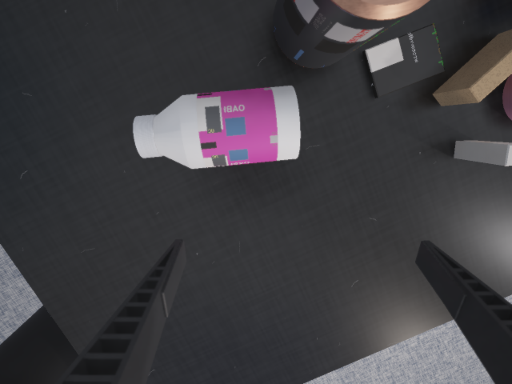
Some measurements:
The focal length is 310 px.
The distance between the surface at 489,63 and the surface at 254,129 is 7 in.
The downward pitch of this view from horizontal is 77 degrees.
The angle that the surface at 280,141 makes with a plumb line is 65 degrees.
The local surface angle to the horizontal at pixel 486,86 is 0 degrees.
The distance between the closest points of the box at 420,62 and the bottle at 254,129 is 3 in.
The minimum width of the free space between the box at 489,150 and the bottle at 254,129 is 6 in.
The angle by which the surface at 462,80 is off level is 90 degrees.
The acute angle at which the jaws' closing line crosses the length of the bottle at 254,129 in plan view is 5 degrees.
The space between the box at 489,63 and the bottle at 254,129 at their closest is 5 in.
